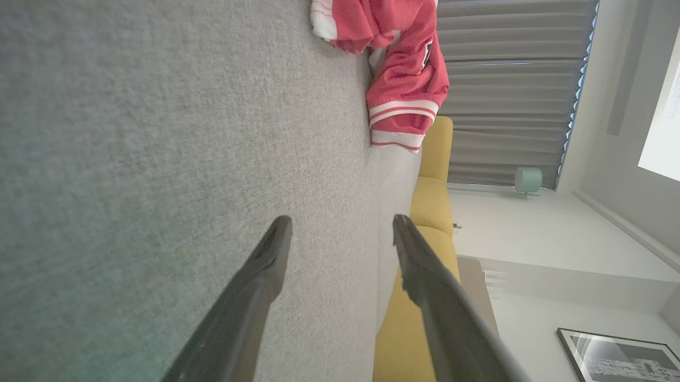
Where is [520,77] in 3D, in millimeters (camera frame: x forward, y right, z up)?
(3021, 2149, 1497)

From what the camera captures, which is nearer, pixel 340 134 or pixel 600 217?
pixel 340 134

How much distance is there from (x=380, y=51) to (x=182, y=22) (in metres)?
0.219

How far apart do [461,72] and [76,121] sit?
12.673ft

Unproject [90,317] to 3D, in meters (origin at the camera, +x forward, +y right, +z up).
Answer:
(0.072, -0.074, -0.034)

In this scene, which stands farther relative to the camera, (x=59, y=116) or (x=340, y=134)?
(x=340, y=134)

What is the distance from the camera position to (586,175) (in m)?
3.115

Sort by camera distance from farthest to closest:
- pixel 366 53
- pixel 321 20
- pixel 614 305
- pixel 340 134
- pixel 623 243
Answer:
pixel 623 243 > pixel 614 305 > pixel 366 53 > pixel 340 134 > pixel 321 20

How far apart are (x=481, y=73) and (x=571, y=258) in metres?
2.367

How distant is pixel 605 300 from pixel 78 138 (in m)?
2.673

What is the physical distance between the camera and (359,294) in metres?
0.300

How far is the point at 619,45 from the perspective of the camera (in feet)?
8.434

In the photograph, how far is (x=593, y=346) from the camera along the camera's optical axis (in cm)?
146.4

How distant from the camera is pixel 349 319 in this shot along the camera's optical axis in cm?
27.4

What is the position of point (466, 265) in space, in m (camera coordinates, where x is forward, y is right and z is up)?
(1.879, 0.912, -0.460)

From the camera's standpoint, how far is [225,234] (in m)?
0.110

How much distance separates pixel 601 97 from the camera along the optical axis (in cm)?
279.8

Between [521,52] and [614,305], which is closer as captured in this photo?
[614,305]

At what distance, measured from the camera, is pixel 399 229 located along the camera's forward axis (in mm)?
97

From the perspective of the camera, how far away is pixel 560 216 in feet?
8.542

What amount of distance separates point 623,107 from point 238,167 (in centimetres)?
400.5

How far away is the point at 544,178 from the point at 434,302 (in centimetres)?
424.1

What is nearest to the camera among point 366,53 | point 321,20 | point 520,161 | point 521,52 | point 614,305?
point 321,20
